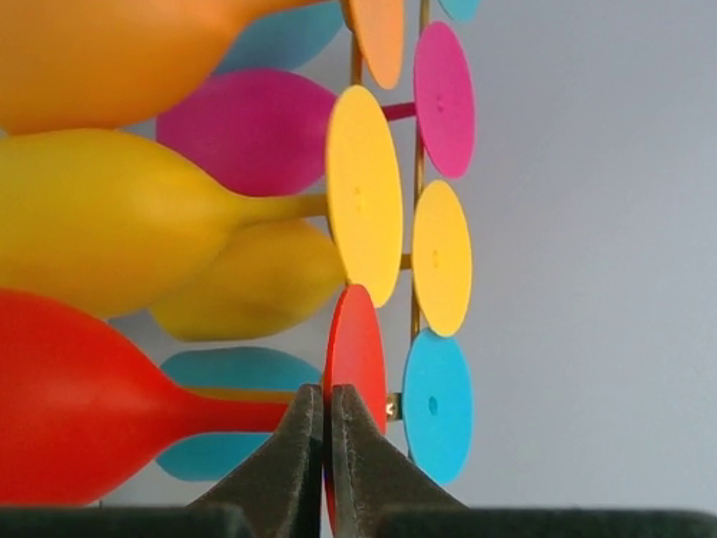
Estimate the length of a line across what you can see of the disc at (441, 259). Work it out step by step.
True size: about 7.4 cm
Opposite edges: (441, 180), (441, 335)
Apparent size = 335 - 180 = 155 px
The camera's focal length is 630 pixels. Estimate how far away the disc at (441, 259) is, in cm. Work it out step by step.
Depth = focal length * true size / apparent size = 630 * 7.4 / 155 = 30.1 cm
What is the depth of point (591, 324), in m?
0.391
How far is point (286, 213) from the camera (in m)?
0.225
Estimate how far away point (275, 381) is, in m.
0.330
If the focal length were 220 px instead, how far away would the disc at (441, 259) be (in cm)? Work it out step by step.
Depth = focal length * true size / apparent size = 220 * 7.4 / 155 = 10.5 cm
